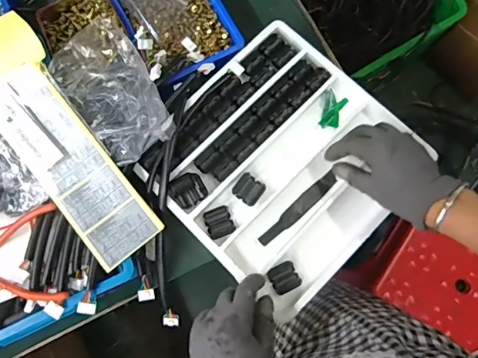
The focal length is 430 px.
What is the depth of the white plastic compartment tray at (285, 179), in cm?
57.6
